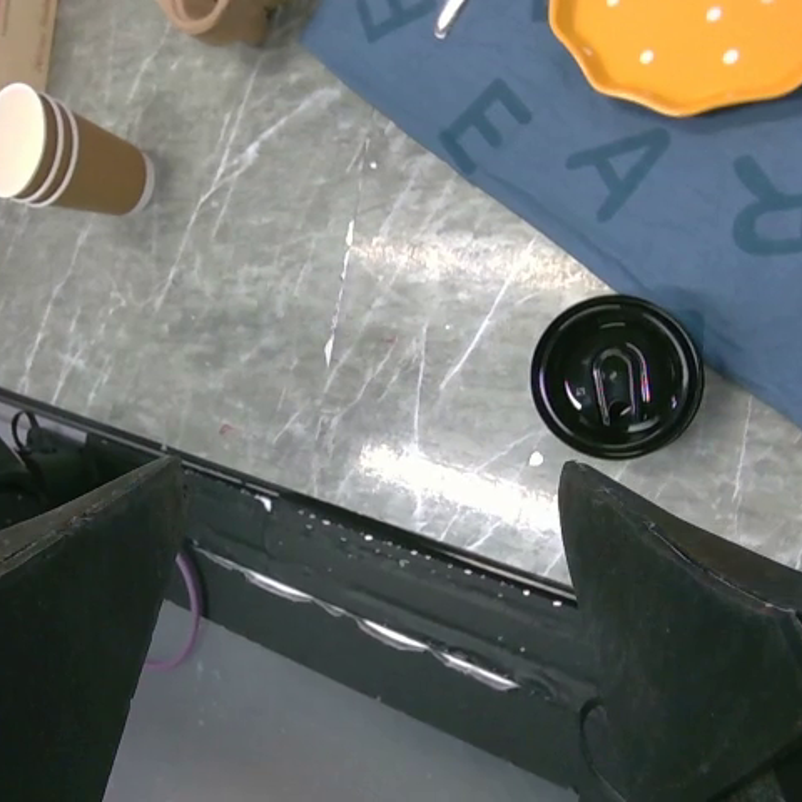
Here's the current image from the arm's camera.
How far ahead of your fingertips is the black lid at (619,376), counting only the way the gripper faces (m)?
0.165
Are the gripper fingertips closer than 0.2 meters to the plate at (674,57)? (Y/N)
N
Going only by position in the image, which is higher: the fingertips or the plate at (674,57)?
the plate at (674,57)
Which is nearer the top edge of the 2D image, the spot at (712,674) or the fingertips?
the fingertips
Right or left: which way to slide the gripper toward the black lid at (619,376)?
right
